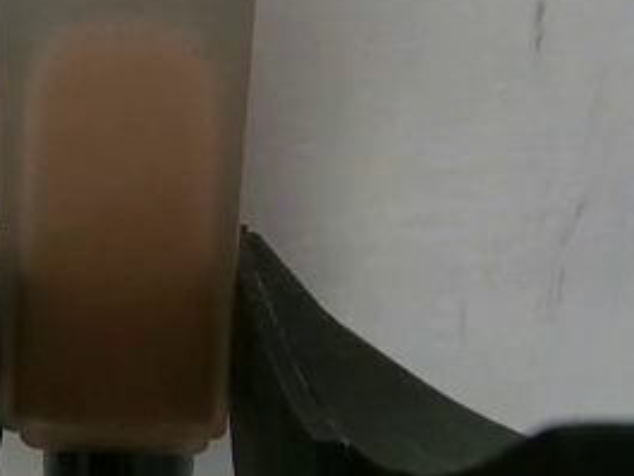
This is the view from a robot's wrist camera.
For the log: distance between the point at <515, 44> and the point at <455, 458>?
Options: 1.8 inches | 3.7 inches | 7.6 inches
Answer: 3.7 inches
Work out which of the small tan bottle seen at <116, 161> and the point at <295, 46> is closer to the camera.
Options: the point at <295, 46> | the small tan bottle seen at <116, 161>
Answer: the small tan bottle seen at <116, 161>
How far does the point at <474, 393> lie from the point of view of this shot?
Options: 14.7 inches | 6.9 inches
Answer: 6.9 inches
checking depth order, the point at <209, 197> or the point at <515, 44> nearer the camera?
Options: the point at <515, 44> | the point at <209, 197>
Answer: the point at <209, 197>
